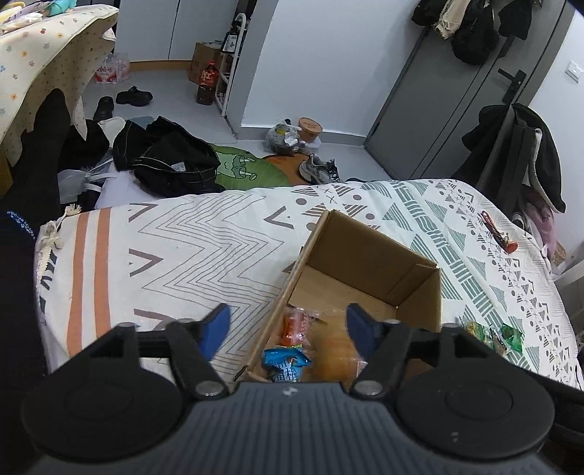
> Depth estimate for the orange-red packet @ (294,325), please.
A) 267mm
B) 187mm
A
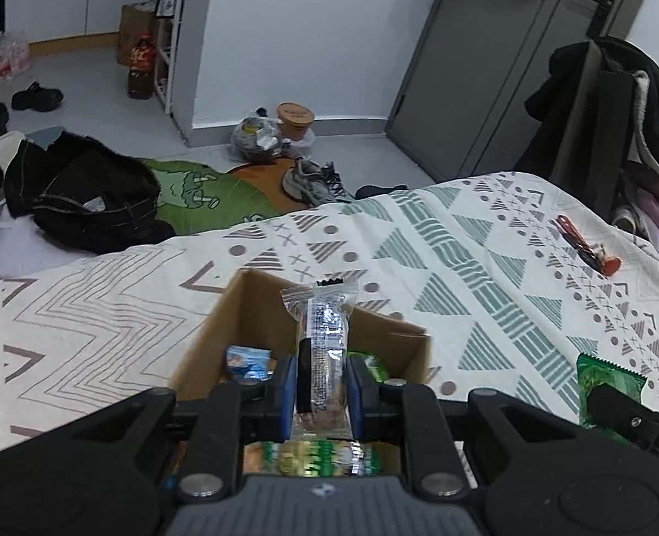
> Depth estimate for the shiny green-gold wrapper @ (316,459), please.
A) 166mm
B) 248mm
B
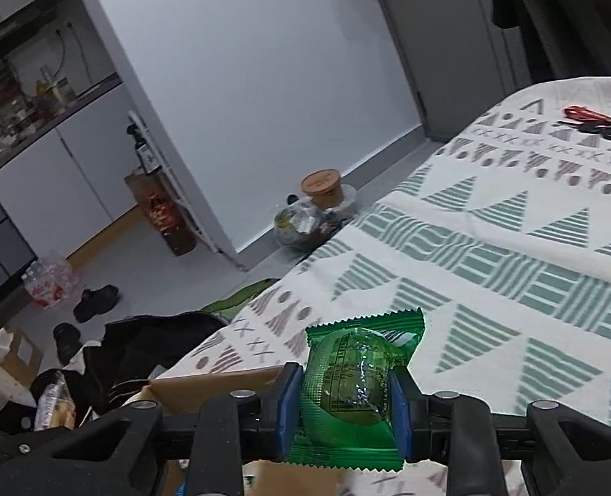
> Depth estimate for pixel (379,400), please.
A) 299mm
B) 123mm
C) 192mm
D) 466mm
B
